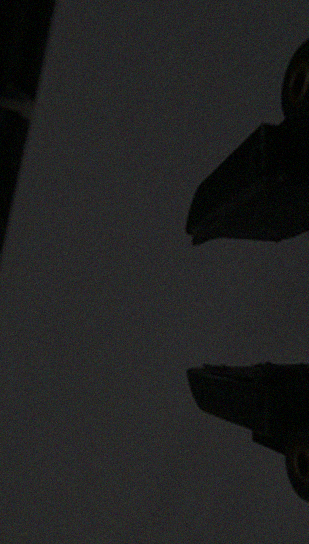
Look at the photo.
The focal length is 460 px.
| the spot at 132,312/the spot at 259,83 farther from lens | The spot at 132,312 |
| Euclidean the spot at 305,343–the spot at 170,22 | 19.4 cm |
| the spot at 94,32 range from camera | 33.1 cm |
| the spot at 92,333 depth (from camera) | 32.7 cm |
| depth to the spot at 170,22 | 27.9 cm |
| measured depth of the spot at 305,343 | 20.7 cm |
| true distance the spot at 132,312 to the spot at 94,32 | 18.5 cm |
